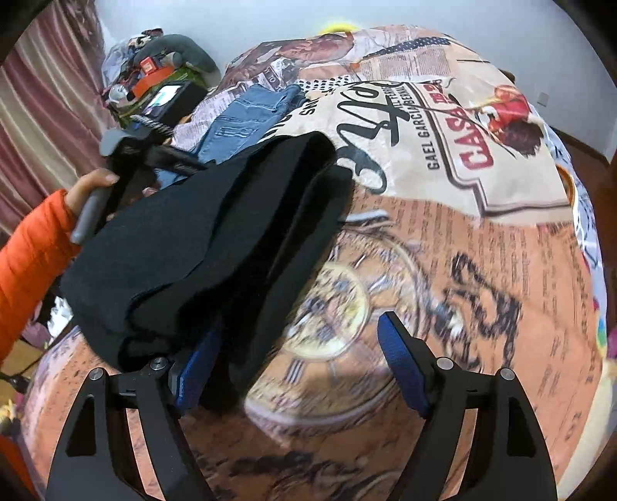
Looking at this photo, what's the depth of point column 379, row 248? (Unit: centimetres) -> about 14.7 centimetres
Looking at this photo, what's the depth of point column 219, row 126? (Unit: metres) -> about 0.410 metres
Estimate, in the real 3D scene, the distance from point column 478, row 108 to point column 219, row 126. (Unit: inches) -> about 18.2 inches
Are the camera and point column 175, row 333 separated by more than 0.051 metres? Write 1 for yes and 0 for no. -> 1
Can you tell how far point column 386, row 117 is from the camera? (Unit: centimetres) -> about 21.2 centimetres
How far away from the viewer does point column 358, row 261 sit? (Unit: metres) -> about 0.145 metres
